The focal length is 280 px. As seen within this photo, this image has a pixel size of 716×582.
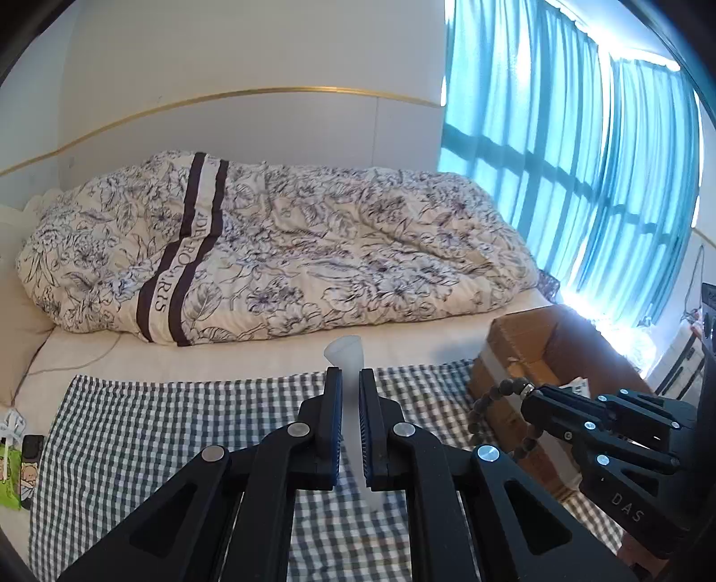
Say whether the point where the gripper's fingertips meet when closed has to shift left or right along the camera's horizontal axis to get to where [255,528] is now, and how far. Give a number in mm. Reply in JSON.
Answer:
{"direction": "left", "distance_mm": 19}

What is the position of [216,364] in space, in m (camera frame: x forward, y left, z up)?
(0.459, 0.240, -0.104)

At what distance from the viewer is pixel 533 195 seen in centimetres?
135.8

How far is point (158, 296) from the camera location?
48.7 cm

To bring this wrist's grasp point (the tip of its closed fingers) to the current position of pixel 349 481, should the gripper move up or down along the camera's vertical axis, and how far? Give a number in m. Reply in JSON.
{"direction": "down", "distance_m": 0.184}

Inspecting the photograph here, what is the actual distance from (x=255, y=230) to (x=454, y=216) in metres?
0.562

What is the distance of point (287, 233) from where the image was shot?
710mm

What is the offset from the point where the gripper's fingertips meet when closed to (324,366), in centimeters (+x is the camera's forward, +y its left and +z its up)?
(34.0, 3.9, -6.8)

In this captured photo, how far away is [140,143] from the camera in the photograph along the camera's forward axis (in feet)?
2.613

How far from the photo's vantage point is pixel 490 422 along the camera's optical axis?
356 mm

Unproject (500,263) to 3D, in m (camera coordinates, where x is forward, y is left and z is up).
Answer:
(0.586, -0.368, 0.106)

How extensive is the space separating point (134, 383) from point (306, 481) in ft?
1.605

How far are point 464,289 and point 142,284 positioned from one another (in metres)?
0.711

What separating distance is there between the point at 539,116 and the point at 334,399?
1914mm

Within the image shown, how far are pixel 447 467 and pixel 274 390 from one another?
38.9cm

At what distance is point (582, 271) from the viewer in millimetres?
1652

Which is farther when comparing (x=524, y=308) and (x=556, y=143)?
(x=556, y=143)

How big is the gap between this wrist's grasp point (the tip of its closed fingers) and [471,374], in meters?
0.350

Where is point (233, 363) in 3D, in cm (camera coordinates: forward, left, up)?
(46.5, 20.6, -10.3)

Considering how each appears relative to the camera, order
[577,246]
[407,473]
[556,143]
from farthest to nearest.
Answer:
[577,246], [556,143], [407,473]

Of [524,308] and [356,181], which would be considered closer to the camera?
[524,308]

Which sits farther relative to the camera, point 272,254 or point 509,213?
point 509,213

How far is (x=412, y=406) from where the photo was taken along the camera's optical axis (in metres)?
0.399

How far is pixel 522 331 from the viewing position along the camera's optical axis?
0.377 metres

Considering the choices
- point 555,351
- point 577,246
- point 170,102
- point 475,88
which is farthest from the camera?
point 577,246

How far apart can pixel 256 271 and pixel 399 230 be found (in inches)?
14.67

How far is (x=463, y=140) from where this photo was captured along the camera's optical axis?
44.40 inches
